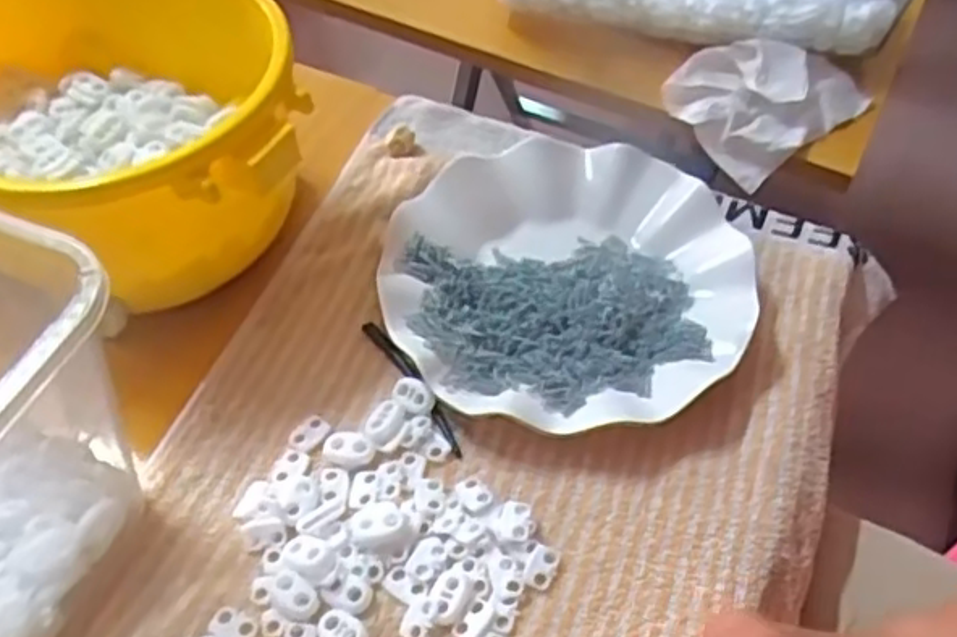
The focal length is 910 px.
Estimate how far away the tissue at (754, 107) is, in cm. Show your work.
Opposite edges: (704, 47), (800, 150)
Physical size ≈ 9.0 cm
Size in the image = √((800 − 704)² + (150 − 47)²) = 141 px
Depth = focal length × physical size ÷ size in the image = 910 × 9.0 ÷ 141 = 58.1 cm
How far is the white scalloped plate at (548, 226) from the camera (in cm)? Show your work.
Opposite edges: (376, 285), (757, 285)
Physical size ≈ 19.4 cm
Size in the image = 757 − 376 = 381 px
Depth = focal length × physical size ÷ size in the image = 910 × 19.4 ÷ 381 = 46.3 cm
